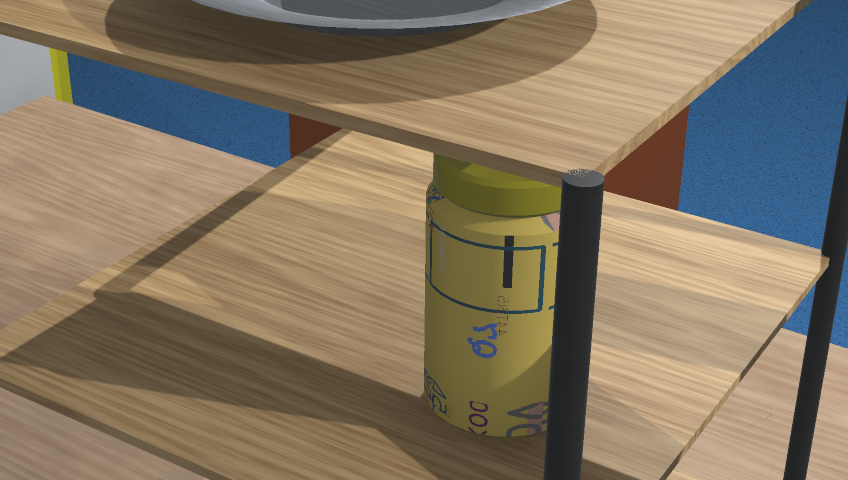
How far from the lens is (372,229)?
0.72 meters

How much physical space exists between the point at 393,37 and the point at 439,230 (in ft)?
0.26

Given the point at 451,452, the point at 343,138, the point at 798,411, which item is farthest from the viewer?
the point at 343,138

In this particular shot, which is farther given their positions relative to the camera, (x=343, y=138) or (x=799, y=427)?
(x=343, y=138)

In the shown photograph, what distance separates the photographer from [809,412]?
0.74m

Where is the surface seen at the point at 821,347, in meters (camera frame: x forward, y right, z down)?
(0.723, 0.207, 0.056)

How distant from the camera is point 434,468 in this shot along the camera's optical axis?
54.6 centimetres

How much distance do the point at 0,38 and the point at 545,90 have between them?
36.04 inches

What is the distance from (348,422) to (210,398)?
0.06 metres

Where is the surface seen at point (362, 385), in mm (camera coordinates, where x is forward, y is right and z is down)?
(596, -26, 62)

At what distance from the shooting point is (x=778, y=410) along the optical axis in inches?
34.59

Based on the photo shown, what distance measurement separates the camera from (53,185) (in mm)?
1149

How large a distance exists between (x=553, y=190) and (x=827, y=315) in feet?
0.87

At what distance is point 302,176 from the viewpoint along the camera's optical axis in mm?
775

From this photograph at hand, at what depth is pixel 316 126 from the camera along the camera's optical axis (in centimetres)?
183.9

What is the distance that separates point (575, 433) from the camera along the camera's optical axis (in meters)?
0.43

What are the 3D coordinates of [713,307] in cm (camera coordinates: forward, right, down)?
(65.5, 13.7, 3.2)

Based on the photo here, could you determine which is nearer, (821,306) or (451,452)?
(451,452)

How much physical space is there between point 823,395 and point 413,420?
41.4cm

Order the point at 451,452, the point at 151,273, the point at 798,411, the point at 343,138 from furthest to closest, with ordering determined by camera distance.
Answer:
1. the point at 343,138
2. the point at 798,411
3. the point at 151,273
4. the point at 451,452

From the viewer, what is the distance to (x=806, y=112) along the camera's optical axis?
3.69 m

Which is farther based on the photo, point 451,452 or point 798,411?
point 798,411
